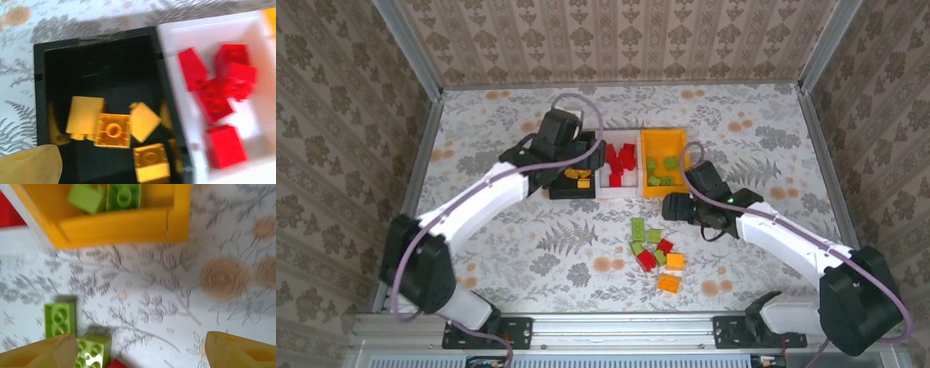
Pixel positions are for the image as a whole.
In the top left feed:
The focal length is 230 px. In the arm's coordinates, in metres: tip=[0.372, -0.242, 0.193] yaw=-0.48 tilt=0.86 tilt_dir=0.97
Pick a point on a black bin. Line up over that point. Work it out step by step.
Black bin: at (115, 62)
Where the gripper would land: (153, 161)
Gap right in the picture ≈ -0.047 m
Gap up in the picture ≈ 0.110 m
Picture right, in the arm's axes = (cos(yaw), sin(yaw)) = (cos(-0.48), sin(-0.48)) = (0.887, -0.462)
Picture up, in the arm's axes = (-sin(yaw), cos(yaw)) = (0.462, 0.887)
Move = gap right × picture right + gap up × picture up = -0.047 × (0.887, -0.462) + 0.110 × (0.462, 0.887) = (0.009, 0.119) m
New position = tip + move = (0.372, -0.242) + (0.009, 0.119) = (0.381, -0.123) m
Distance to move = √(0.009² + 0.119²) = 0.119 m
Lined up before the move (within 0.02 m)? 0.119 ≥ 0.02, so no
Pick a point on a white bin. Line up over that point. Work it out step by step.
White bin: at (213, 26)
Where the gripper would land: (153, 161)
Gap right in the picture ≈ 0.061 m
Gap up in the picture ≈ 0.134 m
Picture right, in the arm's axes = (cos(yaw), sin(yaw)) = (cos(-0.48), sin(-0.48)) = (0.887, -0.462)
Picture up, in the arm's axes = (-sin(yaw), cos(yaw)) = (0.462, 0.887)
Move = gap right × picture right + gap up × picture up = 0.061 × (0.887, -0.462) + 0.134 × (0.462, 0.887) = (0.116, 0.091) m
New position = tip + move = (0.372, -0.242) + (0.116, 0.091) = (0.488, -0.151) m
Distance to move = √(0.116² + 0.091²) = 0.147 m
Lined up before the move (within 0.02 m)? 0.147 ≥ 0.02, so no
